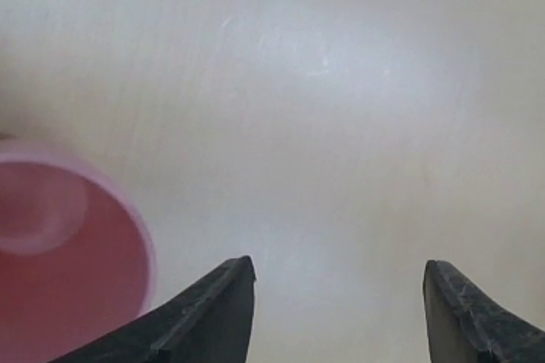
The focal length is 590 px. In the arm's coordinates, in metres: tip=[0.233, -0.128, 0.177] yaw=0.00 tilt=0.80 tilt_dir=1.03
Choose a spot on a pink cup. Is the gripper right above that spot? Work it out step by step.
Pink cup: at (17, 256)
Where the gripper would land: (192, 176)
Offset right in the image ≈ -0.081 m
Offset up in the image ≈ -0.029 m
Image right, in the arm's axes = (cos(yaw), sin(yaw)) = (cos(0.00), sin(0.00)) = (1.000, 0.000)
Image up, in the arm's axes = (-sin(yaw), cos(yaw)) = (0.000, 1.000)
Move = offset right × image right + offset up × image up = -0.081 × (1.000, 0.000) + (-0.029) × (0.000, 1.000) = (-0.081, -0.029) m
Target = tip + move = (0.233, -0.128) + (-0.081, -0.029) = (0.152, -0.157) m
Length of the move = √((-0.081)² + (-0.029)²) = 0.086 m
Lined up (within 0.02 m)? 0.086 ≥ 0.02, so no
